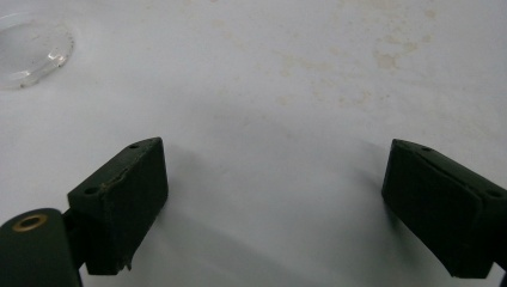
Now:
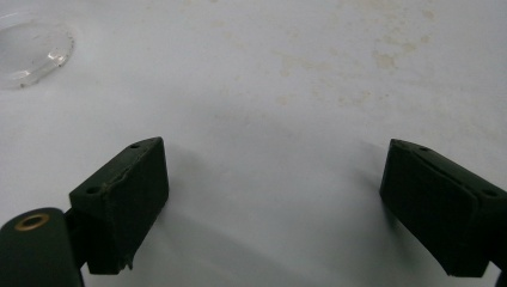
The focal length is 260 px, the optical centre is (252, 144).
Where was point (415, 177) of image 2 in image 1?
[416, 179]
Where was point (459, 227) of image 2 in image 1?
[460, 230]
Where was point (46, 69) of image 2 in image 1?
[46, 70]
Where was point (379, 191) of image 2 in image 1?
[381, 192]
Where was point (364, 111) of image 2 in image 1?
[364, 112]
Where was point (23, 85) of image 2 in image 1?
[23, 85]
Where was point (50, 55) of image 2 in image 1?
[50, 55]
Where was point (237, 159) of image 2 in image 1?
[236, 160]
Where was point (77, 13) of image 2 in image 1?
[77, 13]
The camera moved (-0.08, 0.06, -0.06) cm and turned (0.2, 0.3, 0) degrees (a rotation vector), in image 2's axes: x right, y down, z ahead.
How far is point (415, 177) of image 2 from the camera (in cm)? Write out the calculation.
Same point in image 1: (416, 179)
Lens distortion: small
Corrected for the turn = (416, 179) rotated by (-0.2, -0.3, 0) degrees = (414, 180)
Disparity in y = 180 - 177 = 3 px, too small to triangulate
Depth by eye ~ 7.4 cm
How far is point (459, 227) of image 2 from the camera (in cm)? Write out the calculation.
Same point in image 1: (460, 230)
Lens distortion: small
Corrected for the turn = (460, 230) rotated by (-0.2, -0.3, 0) degrees = (458, 231)
Disparity in y = 231 - 227 = 4 px, too small to triangulate
Depth by eye ~ 6.0 cm
